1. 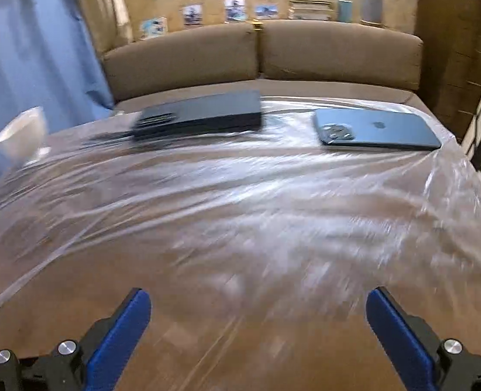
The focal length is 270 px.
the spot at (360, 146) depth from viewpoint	247 mm
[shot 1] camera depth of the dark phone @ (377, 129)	258 mm
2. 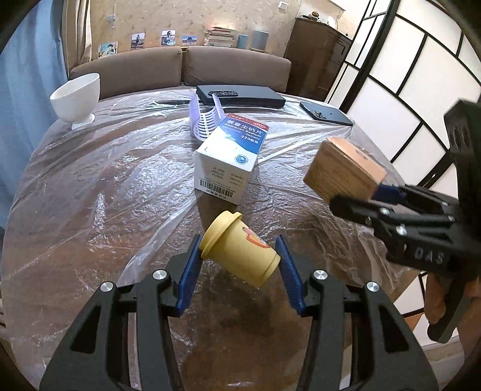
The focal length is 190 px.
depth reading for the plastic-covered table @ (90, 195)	134 mm
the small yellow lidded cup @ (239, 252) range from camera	97 mm
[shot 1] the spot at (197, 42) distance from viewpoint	1307 mm
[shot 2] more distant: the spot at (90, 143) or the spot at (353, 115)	the spot at (353, 115)
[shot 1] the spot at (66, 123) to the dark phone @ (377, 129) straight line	1406 mm
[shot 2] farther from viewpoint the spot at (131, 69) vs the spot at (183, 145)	the spot at (131, 69)
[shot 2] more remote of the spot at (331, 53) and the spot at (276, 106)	the spot at (331, 53)
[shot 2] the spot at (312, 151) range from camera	240 mm
